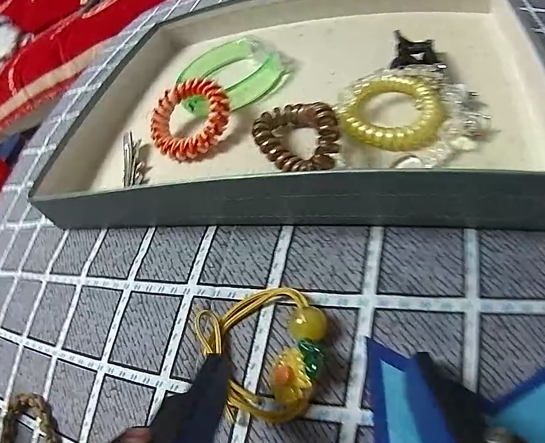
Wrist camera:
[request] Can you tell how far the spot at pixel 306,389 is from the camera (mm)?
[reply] 122 millimeters
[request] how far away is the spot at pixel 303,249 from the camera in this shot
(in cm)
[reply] 16.1 centimeters
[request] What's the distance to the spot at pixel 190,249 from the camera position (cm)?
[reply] 18.4 centimeters
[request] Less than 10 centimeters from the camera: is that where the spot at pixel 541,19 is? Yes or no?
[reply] no
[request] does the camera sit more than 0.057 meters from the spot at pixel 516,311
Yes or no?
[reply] yes
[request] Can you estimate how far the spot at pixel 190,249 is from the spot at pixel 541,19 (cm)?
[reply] 30.6 centimeters
